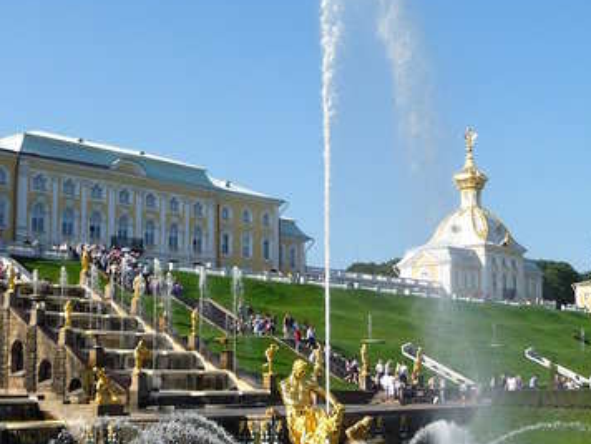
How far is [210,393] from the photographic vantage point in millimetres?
31563

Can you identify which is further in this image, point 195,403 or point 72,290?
point 72,290

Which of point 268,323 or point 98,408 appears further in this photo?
point 268,323

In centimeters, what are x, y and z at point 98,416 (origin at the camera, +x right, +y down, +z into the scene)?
(-539, 533, 2514)

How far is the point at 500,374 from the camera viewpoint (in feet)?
160

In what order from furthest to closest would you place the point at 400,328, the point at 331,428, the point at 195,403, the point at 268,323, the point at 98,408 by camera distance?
1. the point at 400,328
2. the point at 268,323
3. the point at 195,403
4. the point at 98,408
5. the point at 331,428

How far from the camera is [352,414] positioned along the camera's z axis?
28988mm

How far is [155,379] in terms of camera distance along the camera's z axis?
32138mm

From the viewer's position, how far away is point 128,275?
52.5 meters

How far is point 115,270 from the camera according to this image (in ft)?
166

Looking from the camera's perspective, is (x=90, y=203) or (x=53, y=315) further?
(x=90, y=203)

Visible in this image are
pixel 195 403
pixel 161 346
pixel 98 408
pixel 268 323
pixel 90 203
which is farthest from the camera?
pixel 90 203

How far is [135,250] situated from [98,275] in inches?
1083

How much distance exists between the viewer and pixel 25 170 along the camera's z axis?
246 feet

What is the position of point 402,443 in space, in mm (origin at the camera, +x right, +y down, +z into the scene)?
(3555, 7337, 30338)

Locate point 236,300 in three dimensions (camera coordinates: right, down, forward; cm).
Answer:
(-350, 465, 5464)

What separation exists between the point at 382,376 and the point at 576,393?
861cm

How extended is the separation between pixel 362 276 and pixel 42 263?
2962 cm

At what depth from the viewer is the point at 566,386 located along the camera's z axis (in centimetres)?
4129

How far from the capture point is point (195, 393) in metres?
31.3

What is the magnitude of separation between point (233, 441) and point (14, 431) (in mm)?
5598

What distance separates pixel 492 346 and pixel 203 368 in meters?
27.3

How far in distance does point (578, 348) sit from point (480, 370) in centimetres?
1432
